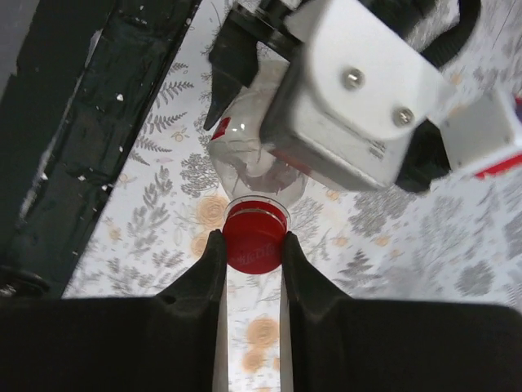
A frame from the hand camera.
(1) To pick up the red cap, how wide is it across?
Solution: approximately 0.026 m
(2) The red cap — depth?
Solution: approximately 0.131 m
